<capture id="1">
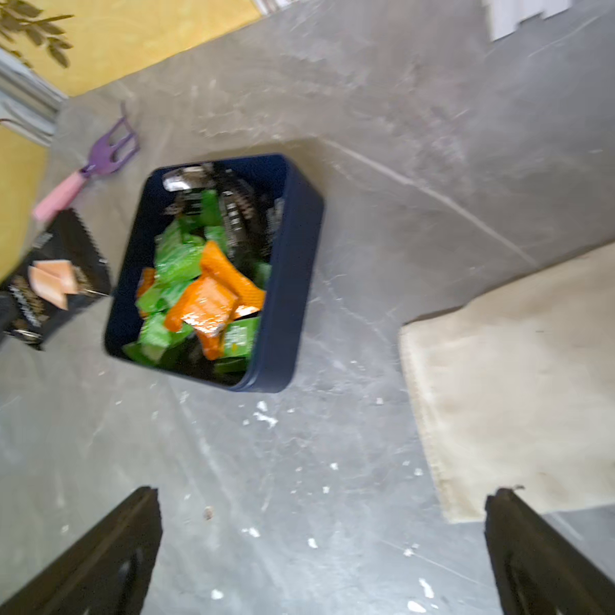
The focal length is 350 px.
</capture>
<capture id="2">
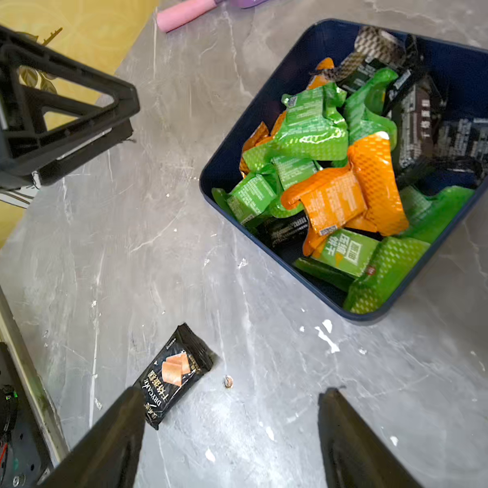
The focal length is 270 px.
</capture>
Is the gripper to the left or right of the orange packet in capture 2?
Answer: left
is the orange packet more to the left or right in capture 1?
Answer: left
